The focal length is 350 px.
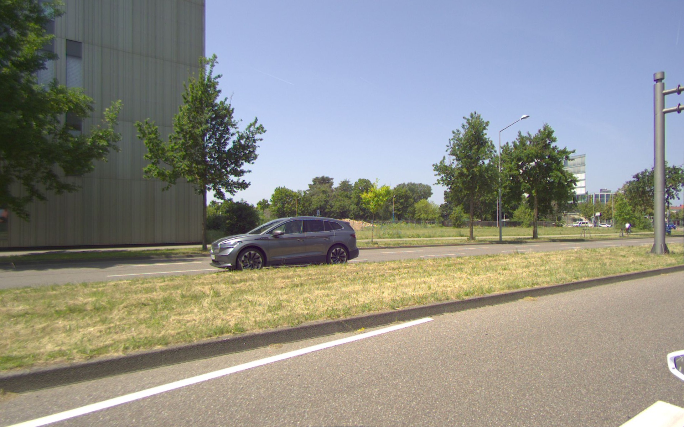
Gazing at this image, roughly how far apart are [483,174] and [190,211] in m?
21.8

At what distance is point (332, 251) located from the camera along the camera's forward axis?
433 inches

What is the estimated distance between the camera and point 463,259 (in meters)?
10.6

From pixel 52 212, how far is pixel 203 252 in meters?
10.8

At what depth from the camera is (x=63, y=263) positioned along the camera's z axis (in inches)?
508

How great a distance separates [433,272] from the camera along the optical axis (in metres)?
8.09

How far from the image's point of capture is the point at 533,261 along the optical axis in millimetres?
10375

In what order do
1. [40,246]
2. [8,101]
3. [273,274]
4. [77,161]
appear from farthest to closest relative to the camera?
[40,246] > [77,161] > [8,101] > [273,274]

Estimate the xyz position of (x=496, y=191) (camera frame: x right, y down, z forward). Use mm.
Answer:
(13030, -2017, 30026)

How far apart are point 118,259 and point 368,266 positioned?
1099 cm

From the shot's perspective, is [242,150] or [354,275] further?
[242,150]

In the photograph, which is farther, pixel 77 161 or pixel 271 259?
pixel 77 161

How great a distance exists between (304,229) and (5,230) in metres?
19.4

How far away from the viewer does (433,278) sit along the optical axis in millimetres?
7403

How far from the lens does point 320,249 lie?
10669 millimetres

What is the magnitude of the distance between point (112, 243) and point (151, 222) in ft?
8.18

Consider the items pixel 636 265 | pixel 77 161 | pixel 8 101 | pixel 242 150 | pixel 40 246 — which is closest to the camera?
pixel 636 265

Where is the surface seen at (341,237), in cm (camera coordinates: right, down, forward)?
(-9, 64, 1111)

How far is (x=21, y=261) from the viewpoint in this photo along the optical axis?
13.4 meters

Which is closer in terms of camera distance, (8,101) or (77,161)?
(8,101)

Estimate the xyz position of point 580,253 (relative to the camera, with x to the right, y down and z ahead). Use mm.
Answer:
(8768, 1341, 13033)

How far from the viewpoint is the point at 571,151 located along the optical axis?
1313 inches

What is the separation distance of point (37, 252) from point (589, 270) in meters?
22.5
